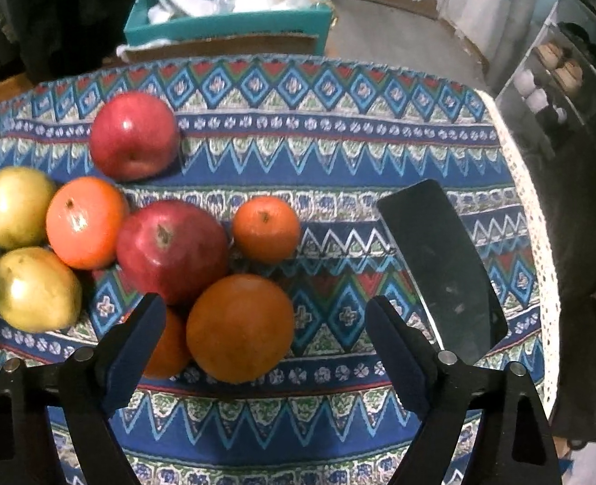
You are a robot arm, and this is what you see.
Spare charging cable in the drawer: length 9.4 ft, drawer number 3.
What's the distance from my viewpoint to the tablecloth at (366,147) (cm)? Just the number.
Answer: 24.1
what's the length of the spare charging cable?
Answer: The spare charging cable is 9.4 ft long.
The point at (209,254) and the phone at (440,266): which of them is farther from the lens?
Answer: phone at (440,266)
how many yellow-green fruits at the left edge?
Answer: Two yellow-green fruits
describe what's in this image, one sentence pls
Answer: A two-fingered gripper is over a table with a blue patterned cloth, with red, orange and yellow-green fruit on the left and a dark phone on the right.
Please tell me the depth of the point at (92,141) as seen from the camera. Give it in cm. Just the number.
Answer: 14.8
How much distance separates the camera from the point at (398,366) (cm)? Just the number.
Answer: 8.3
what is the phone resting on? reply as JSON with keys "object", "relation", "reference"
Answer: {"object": "phone", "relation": "on", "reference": "patterned tablecloth"}
